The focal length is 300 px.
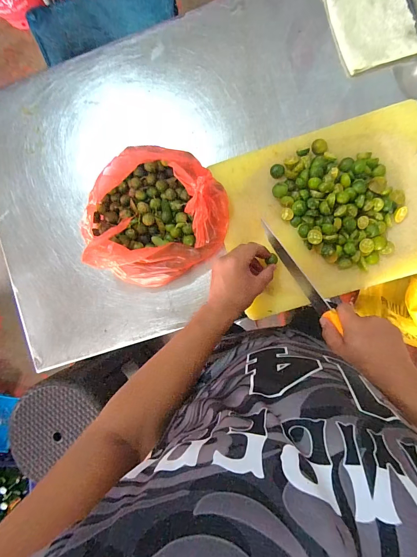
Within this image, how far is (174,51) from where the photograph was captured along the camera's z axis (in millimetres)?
600

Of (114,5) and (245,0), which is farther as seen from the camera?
(114,5)

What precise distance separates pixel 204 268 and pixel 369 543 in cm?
47.4

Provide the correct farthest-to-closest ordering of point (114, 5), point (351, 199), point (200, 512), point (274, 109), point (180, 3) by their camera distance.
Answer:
1. point (180, 3)
2. point (114, 5)
3. point (274, 109)
4. point (351, 199)
5. point (200, 512)

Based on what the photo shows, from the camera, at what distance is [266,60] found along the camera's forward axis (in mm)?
579

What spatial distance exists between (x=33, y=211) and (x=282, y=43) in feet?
1.963

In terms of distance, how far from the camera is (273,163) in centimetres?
55.5

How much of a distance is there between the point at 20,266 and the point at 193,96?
49.9cm

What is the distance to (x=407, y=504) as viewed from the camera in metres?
0.171

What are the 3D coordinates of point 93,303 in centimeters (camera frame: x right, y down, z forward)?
(-23.6, 5.1, 61.9)

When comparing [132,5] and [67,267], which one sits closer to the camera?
[67,267]

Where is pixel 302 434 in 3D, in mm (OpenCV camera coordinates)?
(70, 117, 226)

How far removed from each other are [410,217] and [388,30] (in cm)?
34.2

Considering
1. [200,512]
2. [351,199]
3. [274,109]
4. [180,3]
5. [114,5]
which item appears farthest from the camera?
[180,3]

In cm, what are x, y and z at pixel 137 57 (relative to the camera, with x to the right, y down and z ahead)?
(-14.3, -44.3, 60.5)

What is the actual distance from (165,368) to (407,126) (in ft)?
1.896

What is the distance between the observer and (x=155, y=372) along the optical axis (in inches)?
16.81

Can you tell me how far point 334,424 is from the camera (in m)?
0.229

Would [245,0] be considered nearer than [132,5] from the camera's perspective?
Yes

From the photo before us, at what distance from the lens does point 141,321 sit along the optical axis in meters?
0.611

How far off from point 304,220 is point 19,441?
956mm

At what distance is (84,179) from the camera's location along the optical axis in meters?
0.614

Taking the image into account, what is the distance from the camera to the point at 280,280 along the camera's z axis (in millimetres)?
553
